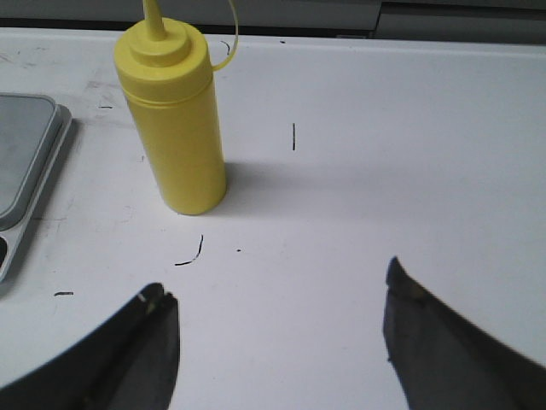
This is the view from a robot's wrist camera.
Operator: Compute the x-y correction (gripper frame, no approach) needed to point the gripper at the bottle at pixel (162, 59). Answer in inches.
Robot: 2.8 inches to the left, then 2.3 inches up
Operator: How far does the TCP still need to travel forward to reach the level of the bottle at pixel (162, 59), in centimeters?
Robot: 17.2 centimeters
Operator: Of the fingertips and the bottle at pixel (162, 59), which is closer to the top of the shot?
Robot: the bottle at pixel (162, 59)
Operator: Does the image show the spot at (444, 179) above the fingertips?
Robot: yes
